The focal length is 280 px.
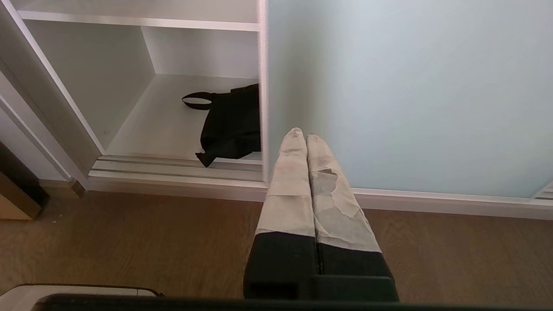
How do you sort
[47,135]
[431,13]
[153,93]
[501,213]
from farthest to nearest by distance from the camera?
[153,93]
[501,213]
[47,135]
[431,13]

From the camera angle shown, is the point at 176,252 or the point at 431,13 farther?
the point at 176,252

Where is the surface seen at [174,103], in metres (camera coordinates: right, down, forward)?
(-0.381, -0.203, 1.043)

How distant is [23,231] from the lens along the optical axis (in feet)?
2.543

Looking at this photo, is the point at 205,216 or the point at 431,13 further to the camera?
the point at 205,216

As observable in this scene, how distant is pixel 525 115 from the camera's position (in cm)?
58.5

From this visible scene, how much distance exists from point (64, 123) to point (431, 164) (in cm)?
97.1

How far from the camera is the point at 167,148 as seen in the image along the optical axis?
899 millimetres

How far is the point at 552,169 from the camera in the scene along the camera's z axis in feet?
2.356

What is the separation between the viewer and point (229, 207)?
0.846 m

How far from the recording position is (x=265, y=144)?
2.255 feet

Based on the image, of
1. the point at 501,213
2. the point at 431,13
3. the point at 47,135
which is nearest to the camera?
the point at 431,13

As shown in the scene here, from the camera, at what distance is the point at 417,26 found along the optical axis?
0.458 metres

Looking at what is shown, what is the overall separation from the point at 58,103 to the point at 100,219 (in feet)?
1.106

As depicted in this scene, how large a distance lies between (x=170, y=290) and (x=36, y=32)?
67.4 cm

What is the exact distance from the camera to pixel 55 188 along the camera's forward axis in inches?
32.71

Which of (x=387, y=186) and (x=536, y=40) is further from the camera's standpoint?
(x=387, y=186)

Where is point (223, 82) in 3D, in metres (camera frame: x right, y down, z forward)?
(-0.217, -0.305, 1.135)

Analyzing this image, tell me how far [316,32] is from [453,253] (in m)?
0.722

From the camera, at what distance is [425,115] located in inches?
23.44

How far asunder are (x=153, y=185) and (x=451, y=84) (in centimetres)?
80.8

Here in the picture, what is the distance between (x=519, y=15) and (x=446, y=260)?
0.620 metres

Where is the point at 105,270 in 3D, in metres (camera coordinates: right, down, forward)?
(-0.442, 0.294, 0.715)
